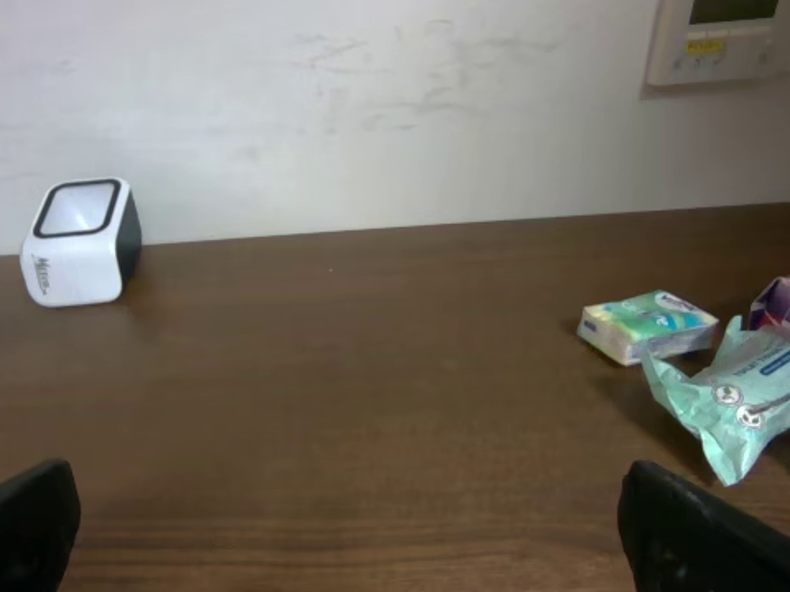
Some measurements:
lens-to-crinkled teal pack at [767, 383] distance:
30 cm
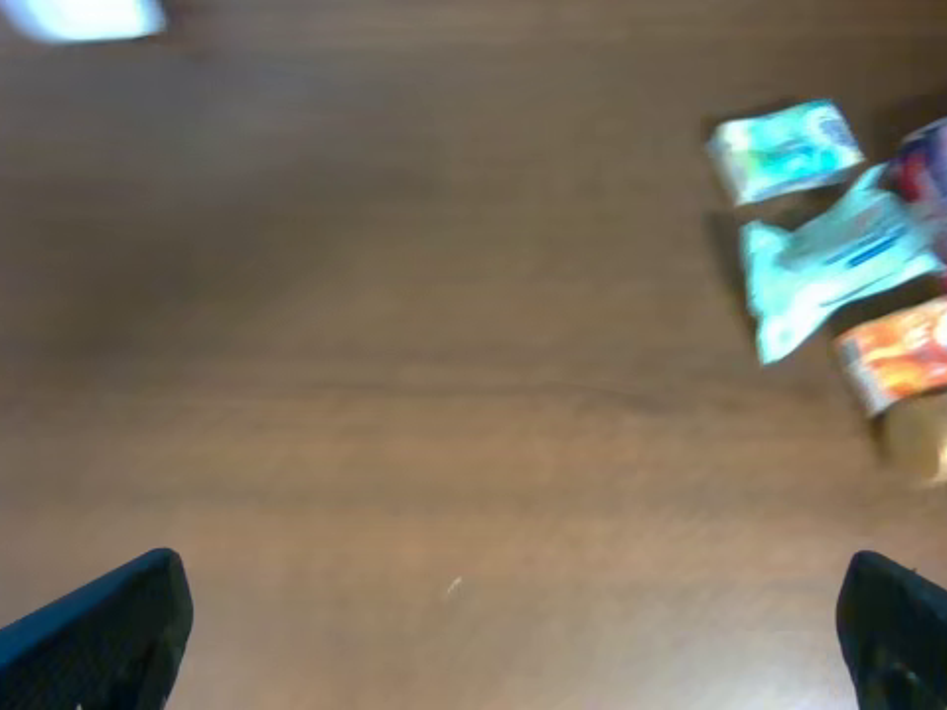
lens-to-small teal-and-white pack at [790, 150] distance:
41 cm
